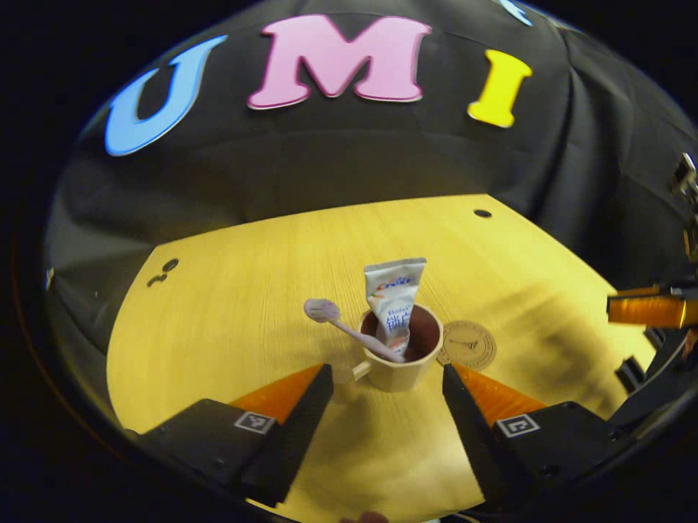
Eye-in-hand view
[request] Estimate how far from the lens the wooden desktop at (x=254, y=290) is. Give it in inches.
[reply] about 14.7 inches
[request] Estimate how far from the lens the beige cup at (x=396, y=370) is. Give it in inches.
[reply] about 6.6 inches
[request] Estimate how far from the lens the surface at (x=496, y=165) is. Give it in inches.
[reply] about 20.6 inches
[request] Estimate how far from the lens the round brown coaster at (x=469, y=345) is. Give it in inches.
[reply] about 9.9 inches
